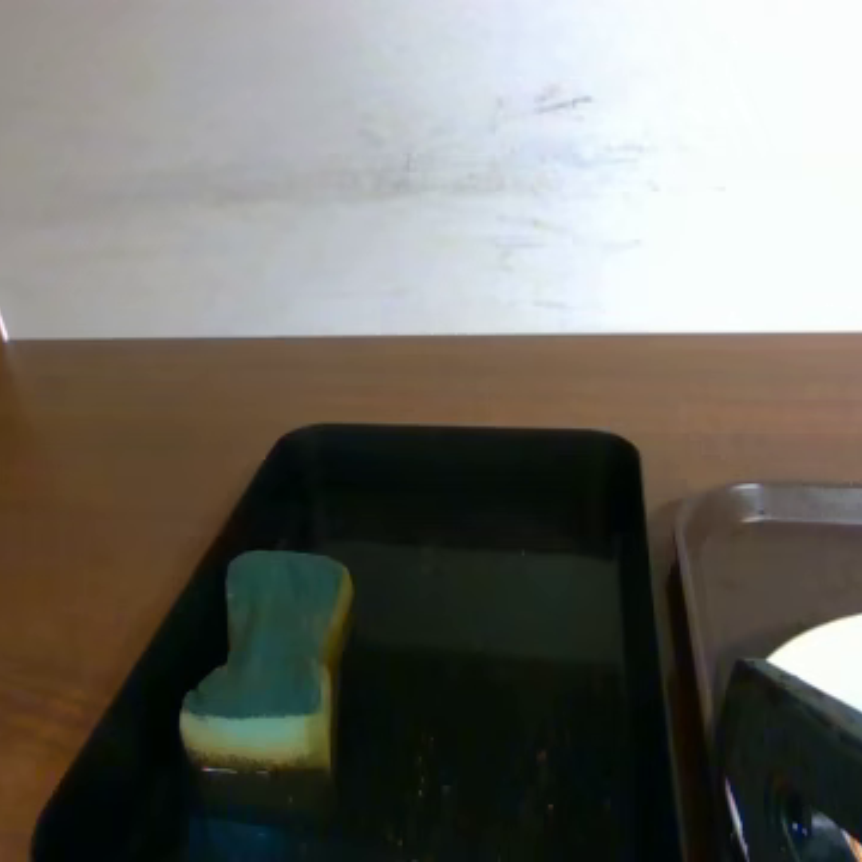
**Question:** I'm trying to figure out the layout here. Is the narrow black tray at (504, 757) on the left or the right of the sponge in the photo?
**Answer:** right

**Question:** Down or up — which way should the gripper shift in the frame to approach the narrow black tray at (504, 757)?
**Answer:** down

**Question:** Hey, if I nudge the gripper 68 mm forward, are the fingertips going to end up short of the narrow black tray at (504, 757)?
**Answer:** yes

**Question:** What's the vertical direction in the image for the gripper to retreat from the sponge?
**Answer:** up

